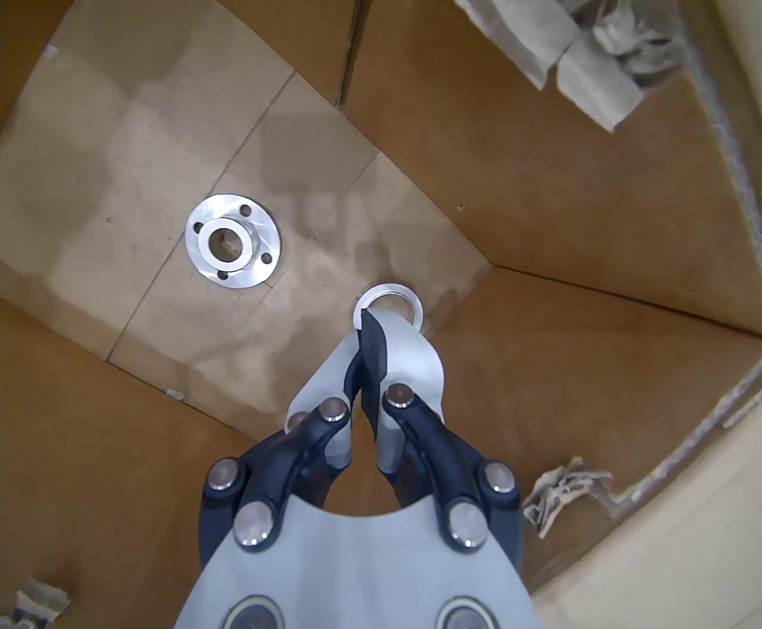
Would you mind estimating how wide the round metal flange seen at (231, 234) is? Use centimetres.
5.7 centimeters

